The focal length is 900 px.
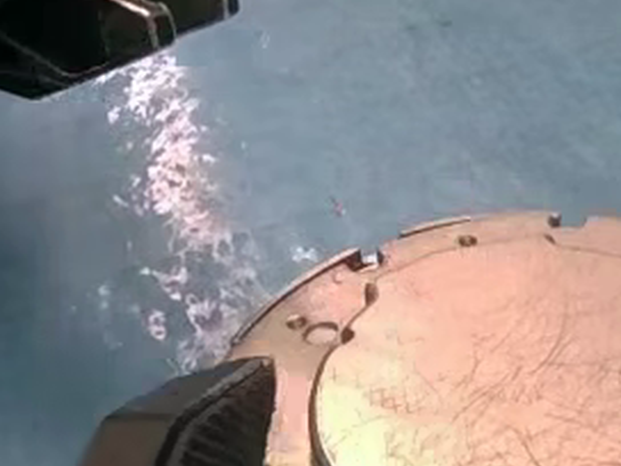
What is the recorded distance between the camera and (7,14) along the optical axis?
14.9cm

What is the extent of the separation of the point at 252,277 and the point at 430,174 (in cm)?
5.3

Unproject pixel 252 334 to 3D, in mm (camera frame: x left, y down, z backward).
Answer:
(8, 15, -135)

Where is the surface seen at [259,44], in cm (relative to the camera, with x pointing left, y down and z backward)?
(1.5, -6.0, -30.0)

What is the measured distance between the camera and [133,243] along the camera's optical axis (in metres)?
0.228

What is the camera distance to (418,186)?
0.224 metres

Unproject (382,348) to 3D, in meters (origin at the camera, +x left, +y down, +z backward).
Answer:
(-0.010, 0.015, -0.117)

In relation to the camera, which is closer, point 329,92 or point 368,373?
point 368,373

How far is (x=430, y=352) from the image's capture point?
114mm

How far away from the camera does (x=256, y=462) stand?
0.100 metres

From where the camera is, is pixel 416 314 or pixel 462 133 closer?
pixel 416 314

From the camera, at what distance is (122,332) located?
203 millimetres

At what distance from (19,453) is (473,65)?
0.536 feet

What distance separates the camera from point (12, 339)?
0.209 m

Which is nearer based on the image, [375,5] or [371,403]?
[371,403]

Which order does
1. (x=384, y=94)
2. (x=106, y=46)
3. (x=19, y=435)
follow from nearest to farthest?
(x=106, y=46) → (x=19, y=435) → (x=384, y=94)

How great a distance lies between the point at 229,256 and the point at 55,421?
5.4 centimetres

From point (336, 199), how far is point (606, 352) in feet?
0.408

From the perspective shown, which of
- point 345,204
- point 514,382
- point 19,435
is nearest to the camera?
point 514,382

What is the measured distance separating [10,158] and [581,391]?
20.4cm

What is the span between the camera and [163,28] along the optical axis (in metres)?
0.134

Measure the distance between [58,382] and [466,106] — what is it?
128 mm

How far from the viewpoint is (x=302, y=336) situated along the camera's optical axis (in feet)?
0.429
